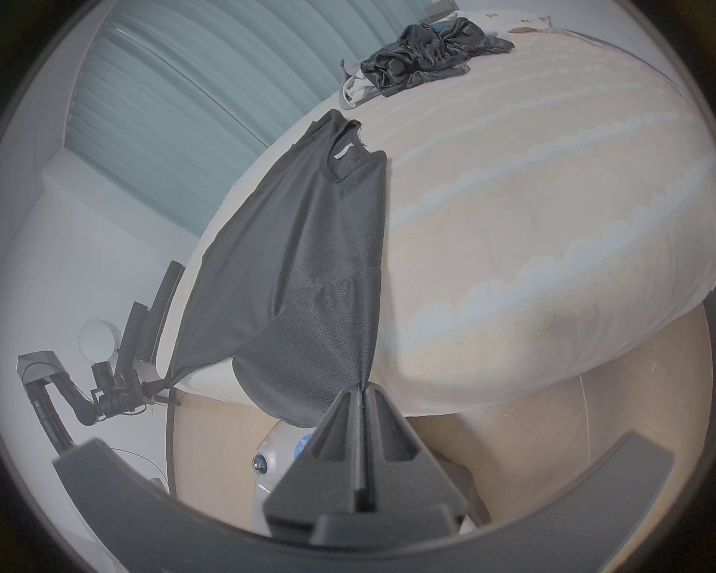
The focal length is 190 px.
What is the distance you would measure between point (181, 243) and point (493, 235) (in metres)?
2.97

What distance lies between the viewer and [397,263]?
0.386 feet

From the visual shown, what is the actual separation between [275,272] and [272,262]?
20mm

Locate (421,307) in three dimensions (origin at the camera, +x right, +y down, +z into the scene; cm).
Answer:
(3.4, 1.1, 9.9)

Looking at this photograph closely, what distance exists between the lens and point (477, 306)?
8.4 cm

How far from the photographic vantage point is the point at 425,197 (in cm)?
12.6

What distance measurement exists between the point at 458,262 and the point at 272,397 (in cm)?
15.6

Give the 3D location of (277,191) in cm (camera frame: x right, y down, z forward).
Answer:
(-14.0, -16.4, 30.0)

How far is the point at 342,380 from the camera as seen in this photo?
0.10m

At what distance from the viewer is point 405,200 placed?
136 mm

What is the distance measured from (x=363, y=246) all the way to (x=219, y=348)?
0.21 m

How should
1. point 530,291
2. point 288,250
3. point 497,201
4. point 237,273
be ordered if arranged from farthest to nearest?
point 237,273 → point 288,250 → point 497,201 → point 530,291

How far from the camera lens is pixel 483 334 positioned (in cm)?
8.0

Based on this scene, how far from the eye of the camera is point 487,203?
0.10 metres

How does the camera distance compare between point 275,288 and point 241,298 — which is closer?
point 275,288

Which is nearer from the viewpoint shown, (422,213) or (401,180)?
(422,213)

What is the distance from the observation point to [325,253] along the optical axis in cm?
14.6

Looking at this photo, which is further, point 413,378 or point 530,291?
point 413,378

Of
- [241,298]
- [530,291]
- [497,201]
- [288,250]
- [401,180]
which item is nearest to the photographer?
[530,291]

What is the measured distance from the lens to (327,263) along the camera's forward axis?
14.0 centimetres

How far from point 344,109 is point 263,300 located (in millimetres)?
522

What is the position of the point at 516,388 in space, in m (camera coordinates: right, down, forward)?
(0.085, 0.054, 0.078)

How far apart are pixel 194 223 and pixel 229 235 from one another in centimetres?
250.9
